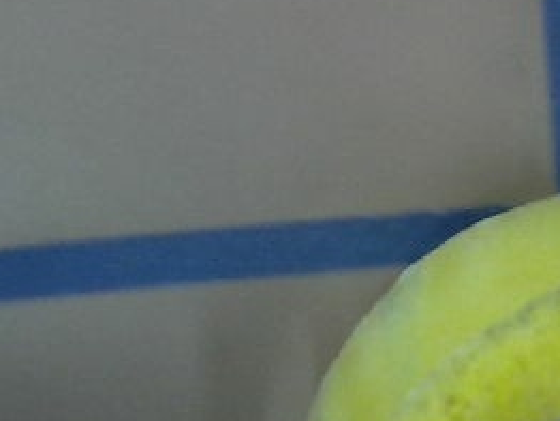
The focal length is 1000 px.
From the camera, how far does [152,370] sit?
194 mm

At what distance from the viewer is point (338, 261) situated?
19.3 cm

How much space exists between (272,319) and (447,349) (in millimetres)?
64

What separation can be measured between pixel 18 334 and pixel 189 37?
6.5cm

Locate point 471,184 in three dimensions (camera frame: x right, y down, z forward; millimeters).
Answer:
(37, -5, 195)

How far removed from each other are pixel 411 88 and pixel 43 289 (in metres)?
0.08

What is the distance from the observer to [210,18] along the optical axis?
0.19 m

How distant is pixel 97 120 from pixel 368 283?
0.06 m

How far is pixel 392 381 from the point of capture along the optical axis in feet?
0.46

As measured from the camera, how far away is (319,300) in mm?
193

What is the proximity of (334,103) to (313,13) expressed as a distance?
17 mm

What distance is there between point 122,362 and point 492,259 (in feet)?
0.26

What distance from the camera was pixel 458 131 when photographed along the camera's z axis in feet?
0.64

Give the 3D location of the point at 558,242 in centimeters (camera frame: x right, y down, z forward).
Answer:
(4.0, 0.5, 14.3)

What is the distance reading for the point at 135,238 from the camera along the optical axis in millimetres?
192

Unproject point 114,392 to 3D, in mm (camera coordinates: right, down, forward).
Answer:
(-32, 35, 194)

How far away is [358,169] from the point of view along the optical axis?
7.61 inches

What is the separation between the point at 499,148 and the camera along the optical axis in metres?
0.19
